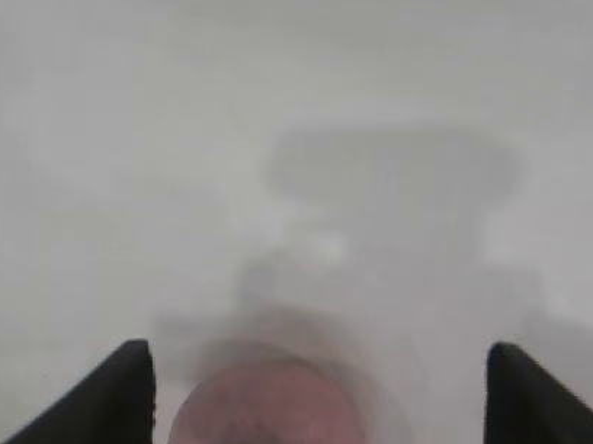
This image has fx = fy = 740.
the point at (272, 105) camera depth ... 10.5 inches.
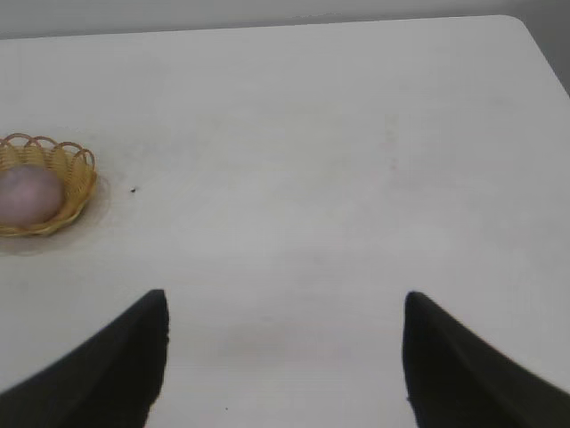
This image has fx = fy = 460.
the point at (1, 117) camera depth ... 19.8 inches.
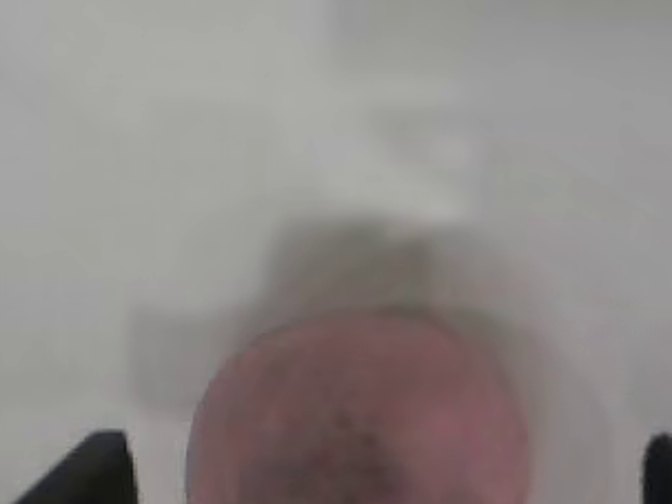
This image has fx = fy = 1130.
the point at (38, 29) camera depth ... 9.3 inches.
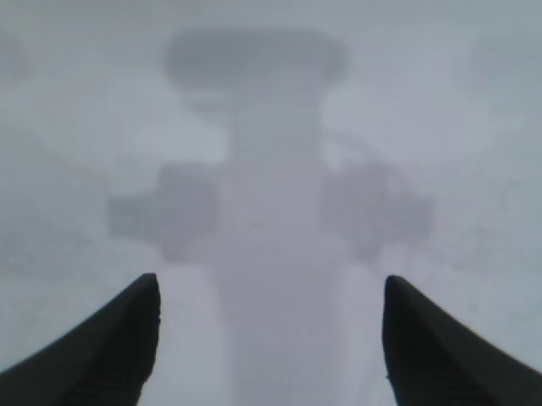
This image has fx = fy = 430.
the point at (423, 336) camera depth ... 3.8 inches.
